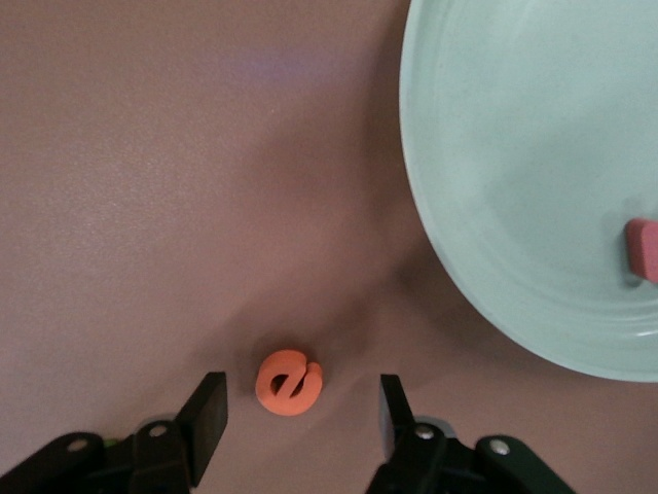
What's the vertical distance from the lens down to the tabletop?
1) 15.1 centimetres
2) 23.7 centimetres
1
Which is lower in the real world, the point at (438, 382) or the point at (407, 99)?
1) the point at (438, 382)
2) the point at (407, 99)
1
